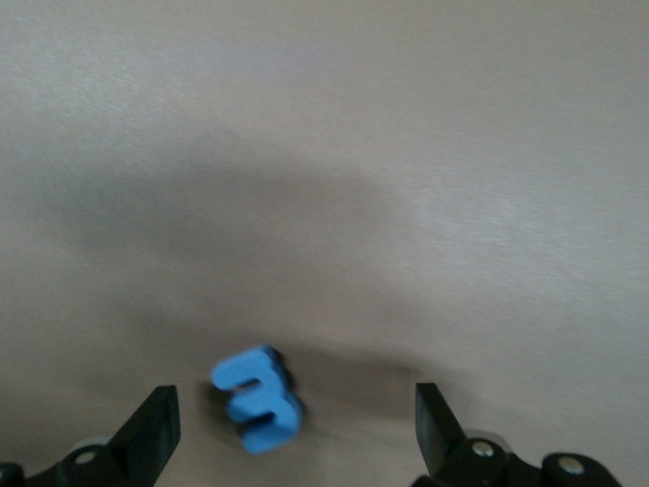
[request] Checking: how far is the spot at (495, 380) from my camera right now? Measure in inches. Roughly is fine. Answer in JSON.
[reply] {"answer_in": 6}
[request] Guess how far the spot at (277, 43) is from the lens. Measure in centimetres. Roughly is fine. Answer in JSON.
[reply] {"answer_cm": 15}
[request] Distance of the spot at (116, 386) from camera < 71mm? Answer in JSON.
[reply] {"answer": false}
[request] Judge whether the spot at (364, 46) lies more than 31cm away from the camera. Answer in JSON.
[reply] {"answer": false}
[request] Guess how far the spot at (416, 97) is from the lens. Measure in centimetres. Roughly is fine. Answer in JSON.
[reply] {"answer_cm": 15}
